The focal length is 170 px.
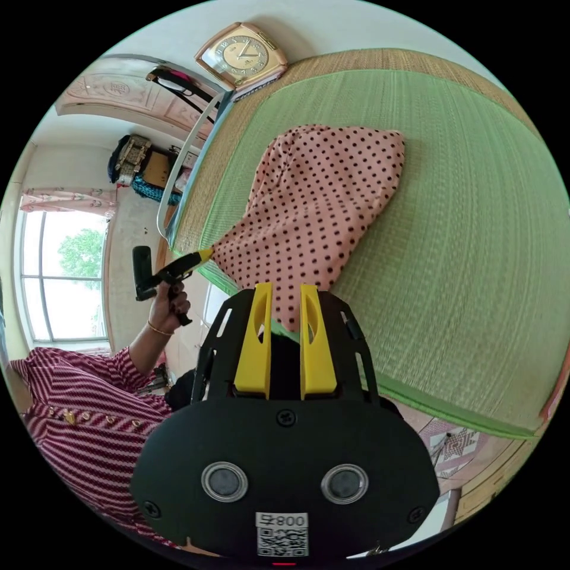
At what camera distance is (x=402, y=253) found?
0.670 feet

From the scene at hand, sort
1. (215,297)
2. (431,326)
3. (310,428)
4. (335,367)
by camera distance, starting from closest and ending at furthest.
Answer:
(310,428)
(335,367)
(431,326)
(215,297)

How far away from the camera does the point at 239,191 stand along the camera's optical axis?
1.413 feet

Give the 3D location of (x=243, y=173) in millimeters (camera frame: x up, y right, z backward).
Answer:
(354, -139, -432)

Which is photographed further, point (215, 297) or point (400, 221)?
point (215, 297)

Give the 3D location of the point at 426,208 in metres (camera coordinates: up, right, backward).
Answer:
(0.122, 0.207, -0.184)

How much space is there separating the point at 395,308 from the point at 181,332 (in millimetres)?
2648

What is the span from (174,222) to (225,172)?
44.5 cm

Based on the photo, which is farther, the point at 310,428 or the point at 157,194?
the point at 157,194

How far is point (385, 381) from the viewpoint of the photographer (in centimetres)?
19.0

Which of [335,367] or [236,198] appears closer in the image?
[335,367]

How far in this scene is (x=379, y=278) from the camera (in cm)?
21.7

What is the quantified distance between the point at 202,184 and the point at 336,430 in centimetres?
82.8

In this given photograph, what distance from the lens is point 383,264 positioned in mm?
216

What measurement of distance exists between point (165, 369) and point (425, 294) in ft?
13.44

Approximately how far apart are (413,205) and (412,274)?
0.11 metres

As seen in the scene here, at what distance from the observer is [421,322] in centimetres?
17.6

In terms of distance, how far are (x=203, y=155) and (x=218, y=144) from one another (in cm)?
14.0

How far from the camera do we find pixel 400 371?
18.2cm

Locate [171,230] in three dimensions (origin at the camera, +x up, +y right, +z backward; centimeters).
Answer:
(31.3, -62.0, -73.1)

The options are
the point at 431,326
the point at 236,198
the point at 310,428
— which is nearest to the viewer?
the point at 310,428

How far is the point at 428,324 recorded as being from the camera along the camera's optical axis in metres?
0.17

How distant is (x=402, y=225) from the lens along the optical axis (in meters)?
0.20
